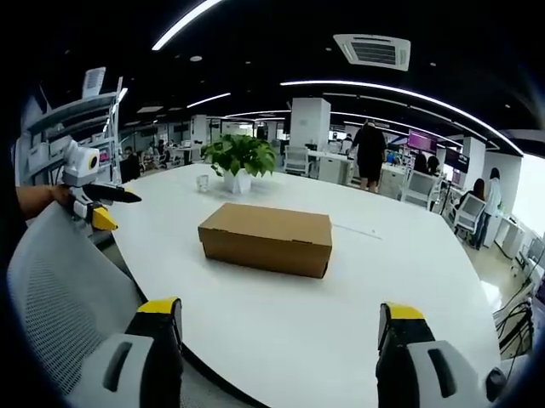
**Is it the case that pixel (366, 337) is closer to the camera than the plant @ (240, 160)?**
yes

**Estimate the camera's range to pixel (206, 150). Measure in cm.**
77.3 centimeters

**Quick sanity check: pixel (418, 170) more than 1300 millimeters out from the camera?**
yes

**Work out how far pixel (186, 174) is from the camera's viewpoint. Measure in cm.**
131.7 centimeters

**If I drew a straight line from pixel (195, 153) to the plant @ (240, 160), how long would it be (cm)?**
504.5 centimeters

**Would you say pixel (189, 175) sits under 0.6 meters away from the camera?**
no

